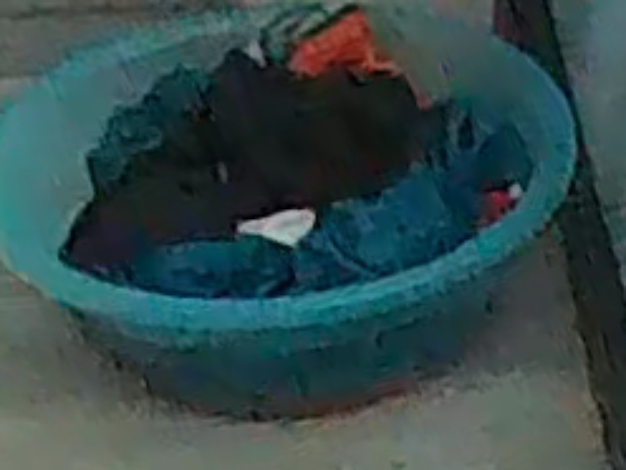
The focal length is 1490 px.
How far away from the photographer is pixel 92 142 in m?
0.97

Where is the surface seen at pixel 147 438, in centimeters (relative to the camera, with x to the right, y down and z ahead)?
(-9.2, 11.4, 83.6)

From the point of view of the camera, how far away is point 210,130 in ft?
3.16

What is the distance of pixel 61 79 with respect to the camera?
95.5 centimetres

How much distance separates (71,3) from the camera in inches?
54.55

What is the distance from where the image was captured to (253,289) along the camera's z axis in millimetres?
795

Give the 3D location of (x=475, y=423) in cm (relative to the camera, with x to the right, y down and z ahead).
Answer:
(9.2, 10.6, 83.7)

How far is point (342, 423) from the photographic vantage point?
2.802 feet

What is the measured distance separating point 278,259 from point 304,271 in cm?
1.5

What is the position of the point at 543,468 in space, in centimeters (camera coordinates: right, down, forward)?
(12.7, 12.9, 81.2)

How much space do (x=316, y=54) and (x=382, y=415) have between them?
263 millimetres

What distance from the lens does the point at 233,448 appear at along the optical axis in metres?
0.84

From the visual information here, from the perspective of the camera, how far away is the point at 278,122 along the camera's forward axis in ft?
3.16

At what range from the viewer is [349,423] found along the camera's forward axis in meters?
0.85
